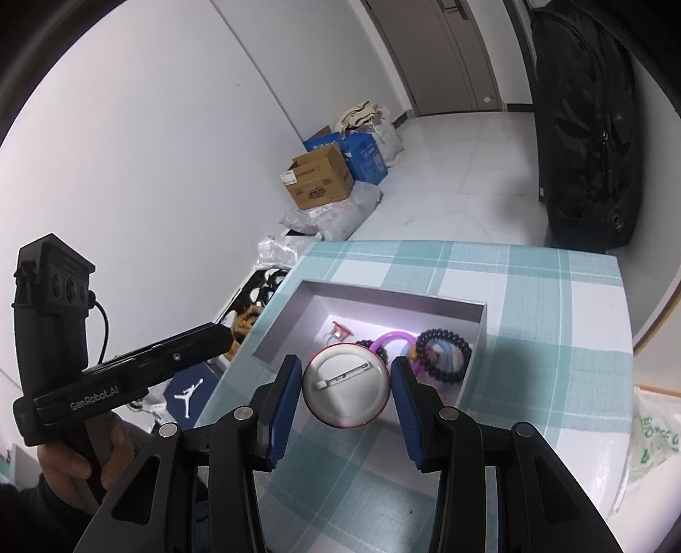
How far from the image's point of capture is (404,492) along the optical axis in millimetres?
154

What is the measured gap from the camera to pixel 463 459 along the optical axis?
5.4 cm

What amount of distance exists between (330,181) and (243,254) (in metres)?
0.507

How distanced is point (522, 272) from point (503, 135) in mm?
1668

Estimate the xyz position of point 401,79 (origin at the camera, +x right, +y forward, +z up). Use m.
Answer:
(0.474, 1.719, 1.918)

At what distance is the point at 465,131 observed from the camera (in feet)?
4.762

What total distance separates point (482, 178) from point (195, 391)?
1.513m

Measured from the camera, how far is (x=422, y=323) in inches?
8.86

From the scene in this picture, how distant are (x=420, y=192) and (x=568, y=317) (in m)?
1.122

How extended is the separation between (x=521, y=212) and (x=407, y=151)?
98.3 centimetres

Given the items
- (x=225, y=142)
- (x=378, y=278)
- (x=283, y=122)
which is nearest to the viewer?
(x=378, y=278)

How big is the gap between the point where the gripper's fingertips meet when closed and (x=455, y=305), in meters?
0.099

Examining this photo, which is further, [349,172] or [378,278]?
[349,172]

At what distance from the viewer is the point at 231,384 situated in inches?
11.70

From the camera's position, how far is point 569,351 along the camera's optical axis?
0.160 metres

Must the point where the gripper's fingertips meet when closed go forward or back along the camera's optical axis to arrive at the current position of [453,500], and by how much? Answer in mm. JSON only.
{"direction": "back", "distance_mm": 87}

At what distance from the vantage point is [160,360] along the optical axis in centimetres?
10.4

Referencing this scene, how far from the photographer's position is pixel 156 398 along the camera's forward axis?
811mm

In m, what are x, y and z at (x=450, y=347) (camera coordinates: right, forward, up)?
(0.085, 0.202, -0.044)

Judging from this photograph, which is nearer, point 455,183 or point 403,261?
point 403,261

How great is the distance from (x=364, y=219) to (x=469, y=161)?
69.8cm

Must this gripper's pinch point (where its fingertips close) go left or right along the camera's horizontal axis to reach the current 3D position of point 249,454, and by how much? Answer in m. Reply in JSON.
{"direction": "left", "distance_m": 0.029}

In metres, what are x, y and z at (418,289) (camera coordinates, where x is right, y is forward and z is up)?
(0.077, 0.280, 0.006)

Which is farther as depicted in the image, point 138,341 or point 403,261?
point 138,341

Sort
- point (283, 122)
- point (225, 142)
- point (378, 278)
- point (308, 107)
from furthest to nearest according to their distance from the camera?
point (308, 107), point (283, 122), point (225, 142), point (378, 278)

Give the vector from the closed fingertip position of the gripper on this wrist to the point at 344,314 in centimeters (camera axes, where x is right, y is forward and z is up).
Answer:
(-0.5, 15.6, 1.5)

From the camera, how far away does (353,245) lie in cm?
37.5
